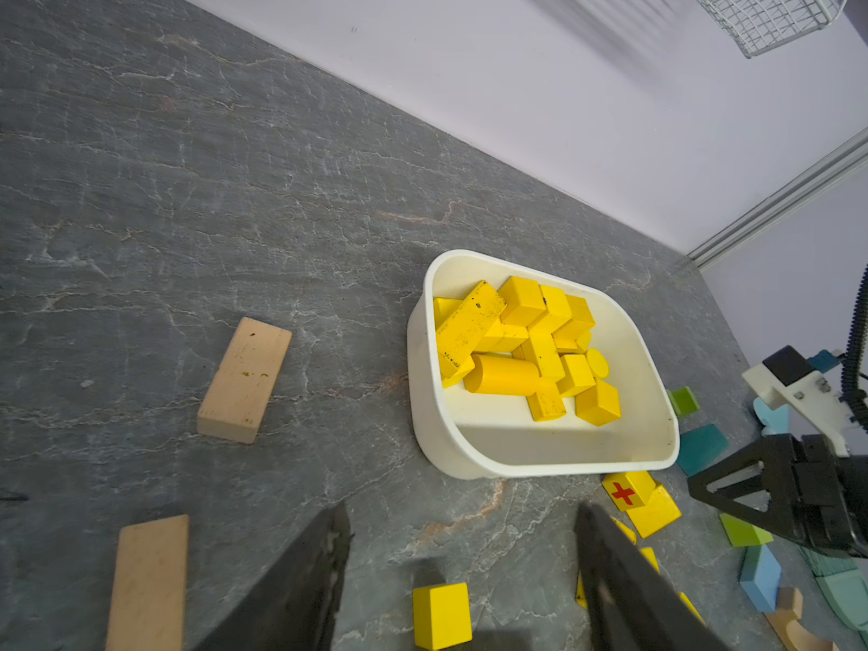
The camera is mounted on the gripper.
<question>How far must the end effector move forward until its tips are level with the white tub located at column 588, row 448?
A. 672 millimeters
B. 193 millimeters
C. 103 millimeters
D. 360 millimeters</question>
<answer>B</answer>
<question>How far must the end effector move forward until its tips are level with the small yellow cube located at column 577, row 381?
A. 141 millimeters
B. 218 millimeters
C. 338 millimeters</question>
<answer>B</answer>
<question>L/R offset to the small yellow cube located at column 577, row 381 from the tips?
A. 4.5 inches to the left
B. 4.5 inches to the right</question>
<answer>B</answer>
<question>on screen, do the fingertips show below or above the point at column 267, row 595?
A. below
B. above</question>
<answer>B</answer>
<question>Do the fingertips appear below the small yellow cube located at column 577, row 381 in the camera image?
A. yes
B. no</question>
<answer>A</answer>
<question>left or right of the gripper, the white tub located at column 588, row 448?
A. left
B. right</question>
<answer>B</answer>
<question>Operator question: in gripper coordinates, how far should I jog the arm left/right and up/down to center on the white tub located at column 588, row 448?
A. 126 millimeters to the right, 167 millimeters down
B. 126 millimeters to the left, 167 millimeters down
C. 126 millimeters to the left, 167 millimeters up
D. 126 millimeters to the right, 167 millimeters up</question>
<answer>A</answer>
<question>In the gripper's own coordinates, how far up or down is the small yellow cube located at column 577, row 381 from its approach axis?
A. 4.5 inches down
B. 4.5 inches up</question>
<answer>A</answer>
